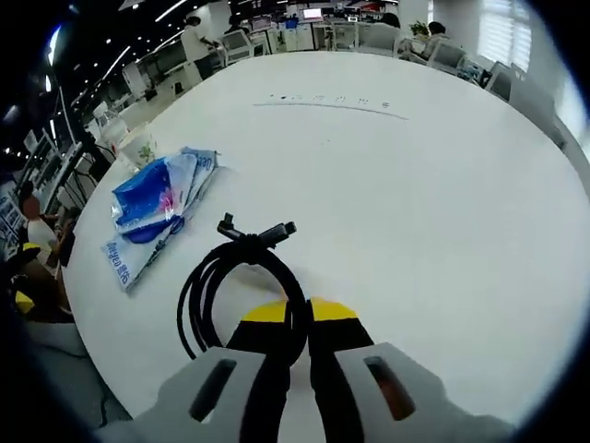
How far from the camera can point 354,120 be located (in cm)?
26.2

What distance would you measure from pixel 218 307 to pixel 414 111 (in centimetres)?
41.0

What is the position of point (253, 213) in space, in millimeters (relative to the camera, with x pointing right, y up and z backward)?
(-45, 5, -191)

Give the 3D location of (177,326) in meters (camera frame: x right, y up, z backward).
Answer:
(-0.107, -0.096, -0.129)

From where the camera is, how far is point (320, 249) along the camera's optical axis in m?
0.161

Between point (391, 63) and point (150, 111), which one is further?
point (150, 111)

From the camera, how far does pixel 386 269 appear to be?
142mm

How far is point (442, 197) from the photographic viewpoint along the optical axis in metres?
0.169

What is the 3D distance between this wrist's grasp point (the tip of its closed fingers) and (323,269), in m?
0.030

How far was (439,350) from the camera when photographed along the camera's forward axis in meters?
0.095

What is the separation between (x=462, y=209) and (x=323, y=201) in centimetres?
15.8

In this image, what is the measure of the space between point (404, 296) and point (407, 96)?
398 mm

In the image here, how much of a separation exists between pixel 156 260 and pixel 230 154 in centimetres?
17.3

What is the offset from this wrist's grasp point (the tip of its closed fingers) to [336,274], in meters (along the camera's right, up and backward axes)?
(0.019, 0.011, -0.020)

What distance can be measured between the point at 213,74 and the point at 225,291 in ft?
12.663

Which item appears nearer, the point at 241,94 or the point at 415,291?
the point at 415,291

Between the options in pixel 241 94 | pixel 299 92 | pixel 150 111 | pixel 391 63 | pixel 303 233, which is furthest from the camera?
pixel 150 111

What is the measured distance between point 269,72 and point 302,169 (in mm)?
494

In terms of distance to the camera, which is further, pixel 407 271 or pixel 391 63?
pixel 391 63

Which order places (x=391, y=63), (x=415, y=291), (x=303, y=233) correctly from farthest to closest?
(x=391, y=63)
(x=303, y=233)
(x=415, y=291)

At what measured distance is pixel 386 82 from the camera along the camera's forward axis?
0.355m

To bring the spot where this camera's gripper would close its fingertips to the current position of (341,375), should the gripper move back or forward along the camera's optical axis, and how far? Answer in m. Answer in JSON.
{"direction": "back", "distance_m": 0.080}

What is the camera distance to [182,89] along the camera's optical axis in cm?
330.3

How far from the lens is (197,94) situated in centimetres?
50.1

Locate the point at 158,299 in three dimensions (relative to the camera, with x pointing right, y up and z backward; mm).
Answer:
(-145, -84, -151)

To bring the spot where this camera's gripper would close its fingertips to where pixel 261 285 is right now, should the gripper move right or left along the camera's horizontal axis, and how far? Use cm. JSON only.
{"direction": "left", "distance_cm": 4.1}

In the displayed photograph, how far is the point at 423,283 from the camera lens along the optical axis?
12.9cm
